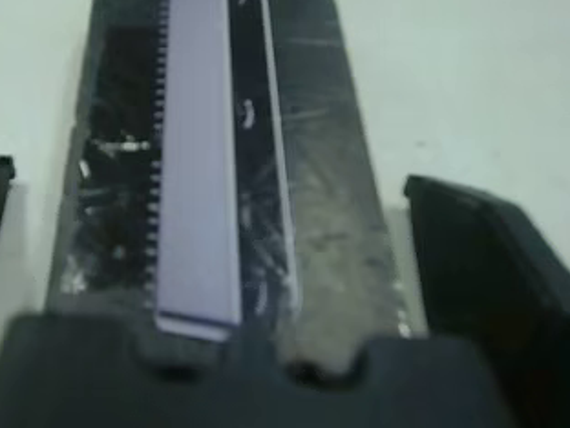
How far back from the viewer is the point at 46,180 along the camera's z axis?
0.376 ft

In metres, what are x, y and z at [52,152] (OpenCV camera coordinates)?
(-0.054, -0.014, 0.119)

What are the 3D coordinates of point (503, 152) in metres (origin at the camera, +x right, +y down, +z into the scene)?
(0.052, -0.015, 0.140)

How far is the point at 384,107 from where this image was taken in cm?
14.2

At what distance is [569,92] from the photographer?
0.157 metres

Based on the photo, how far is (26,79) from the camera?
0.426ft

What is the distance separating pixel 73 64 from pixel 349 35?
7.6 centimetres

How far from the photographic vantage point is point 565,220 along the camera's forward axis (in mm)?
131

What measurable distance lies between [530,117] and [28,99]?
0.127 meters

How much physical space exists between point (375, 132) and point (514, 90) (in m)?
0.044

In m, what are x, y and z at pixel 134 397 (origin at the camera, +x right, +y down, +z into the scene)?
(-0.014, 0.017, 0.048)

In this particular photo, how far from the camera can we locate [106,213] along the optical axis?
8.6 centimetres

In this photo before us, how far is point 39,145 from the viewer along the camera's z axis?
119 mm

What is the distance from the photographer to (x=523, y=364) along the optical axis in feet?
0.263

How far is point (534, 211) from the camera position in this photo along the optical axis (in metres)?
0.131
